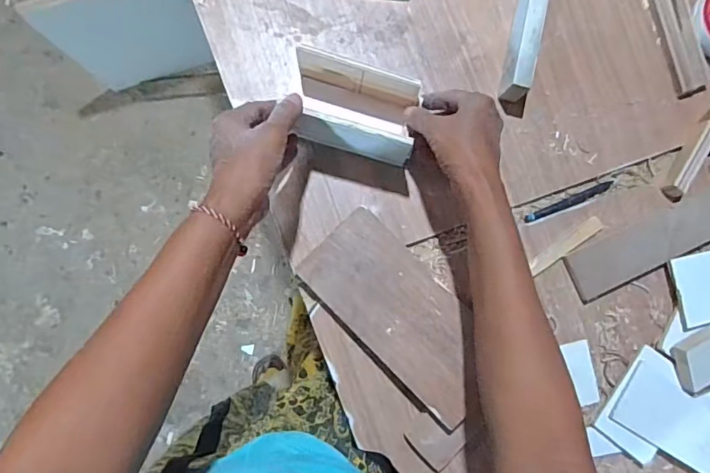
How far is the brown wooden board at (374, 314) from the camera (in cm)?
47.1
